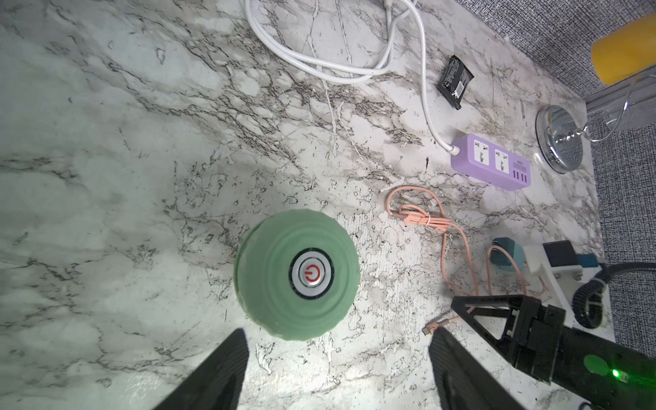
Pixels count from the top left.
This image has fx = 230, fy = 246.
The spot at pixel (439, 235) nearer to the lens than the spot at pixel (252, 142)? no
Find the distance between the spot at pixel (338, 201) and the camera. about 0.278 meters
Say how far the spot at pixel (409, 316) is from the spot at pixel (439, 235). about 0.115 meters
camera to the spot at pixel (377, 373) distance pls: about 0.264 meters
